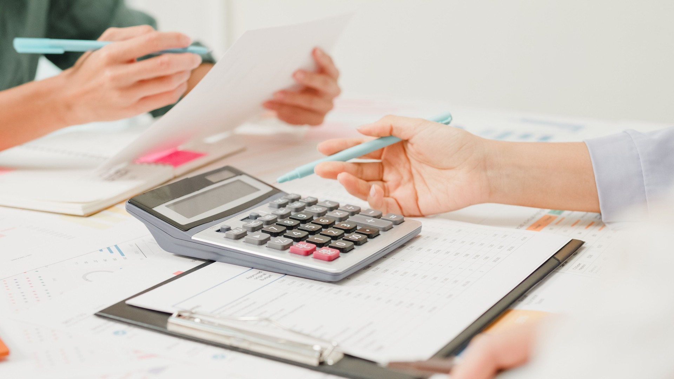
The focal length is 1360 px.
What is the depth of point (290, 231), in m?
0.887
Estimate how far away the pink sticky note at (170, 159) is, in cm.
108.7
